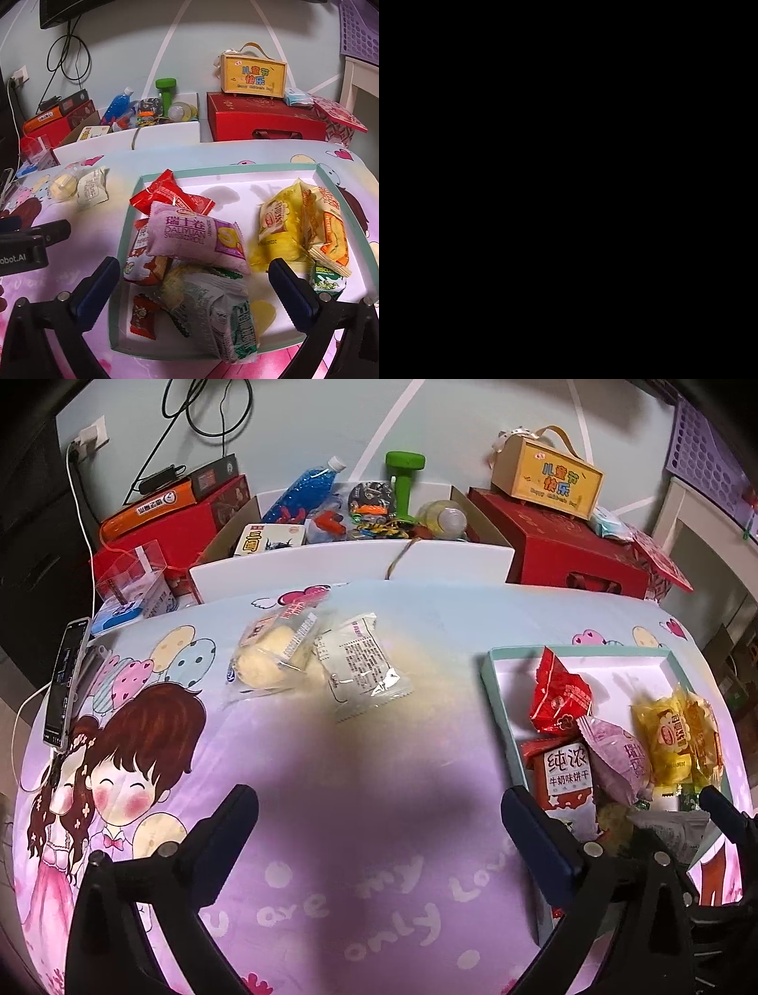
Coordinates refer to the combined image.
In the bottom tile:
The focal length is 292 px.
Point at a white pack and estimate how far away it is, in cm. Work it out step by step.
Location: (361, 668)
Opposite edges: (327, 682), (384, 653)
Apparent span = √((384 - 327)² + (682 - 653)²) = 64 px
Physical span ≈ 4.9 cm
Distance = focal length × physical span / apparent span = 292 × 4.9 / 64 = 22.4 cm
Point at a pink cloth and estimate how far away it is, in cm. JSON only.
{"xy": [331, 853], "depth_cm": 16.3}
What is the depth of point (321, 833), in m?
0.170
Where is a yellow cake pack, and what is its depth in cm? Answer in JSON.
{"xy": [272, 659], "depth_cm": 19.9}
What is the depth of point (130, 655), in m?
0.254
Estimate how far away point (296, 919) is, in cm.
13.8
